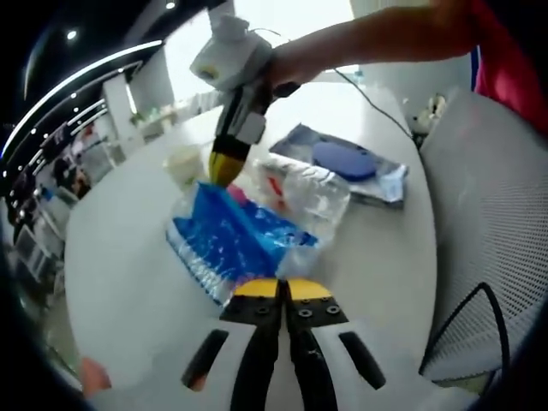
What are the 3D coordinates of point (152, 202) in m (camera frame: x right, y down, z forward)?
(-0.265, 0.002, 0.306)

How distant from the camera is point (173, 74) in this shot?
9.517ft

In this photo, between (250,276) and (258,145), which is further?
(258,145)

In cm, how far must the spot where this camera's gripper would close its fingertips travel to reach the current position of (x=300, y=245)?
2.8

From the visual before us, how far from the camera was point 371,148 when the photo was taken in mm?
339

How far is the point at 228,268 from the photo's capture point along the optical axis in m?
0.128

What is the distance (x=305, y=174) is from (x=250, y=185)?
115 millimetres

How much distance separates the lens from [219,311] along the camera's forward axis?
143mm

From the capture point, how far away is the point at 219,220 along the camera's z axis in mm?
153

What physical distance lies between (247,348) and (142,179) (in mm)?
548

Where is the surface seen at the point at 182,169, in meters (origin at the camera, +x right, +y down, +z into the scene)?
(-0.143, -0.047, 0.233)

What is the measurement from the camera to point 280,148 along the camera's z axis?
0.930ft

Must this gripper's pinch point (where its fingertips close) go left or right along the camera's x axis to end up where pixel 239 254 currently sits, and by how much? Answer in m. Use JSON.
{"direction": "left", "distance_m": 0.030}

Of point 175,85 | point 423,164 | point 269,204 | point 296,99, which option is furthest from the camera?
point 175,85

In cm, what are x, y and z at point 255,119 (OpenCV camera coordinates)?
(-2.6, -8.3, 16.9)

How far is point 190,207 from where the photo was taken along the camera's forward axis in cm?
17.0

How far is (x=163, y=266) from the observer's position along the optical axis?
0.188 m

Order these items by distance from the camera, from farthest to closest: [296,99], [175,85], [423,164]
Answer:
[175,85] > [296,99] > [423,164]

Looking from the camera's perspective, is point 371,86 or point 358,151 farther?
point 371,86

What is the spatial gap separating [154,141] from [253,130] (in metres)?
0.935

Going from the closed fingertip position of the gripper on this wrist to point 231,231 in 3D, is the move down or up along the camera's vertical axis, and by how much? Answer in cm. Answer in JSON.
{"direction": "up", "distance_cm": 2.6}

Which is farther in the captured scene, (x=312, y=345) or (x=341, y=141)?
(x=341, y=141)

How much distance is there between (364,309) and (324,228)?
10.3 centimetres

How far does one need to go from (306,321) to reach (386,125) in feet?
1.850

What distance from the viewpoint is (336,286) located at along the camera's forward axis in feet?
0.493

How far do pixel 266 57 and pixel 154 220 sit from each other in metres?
0.300

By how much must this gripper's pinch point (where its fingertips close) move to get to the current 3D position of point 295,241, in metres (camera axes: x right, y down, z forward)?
(0.014, -0.018, 0.020)
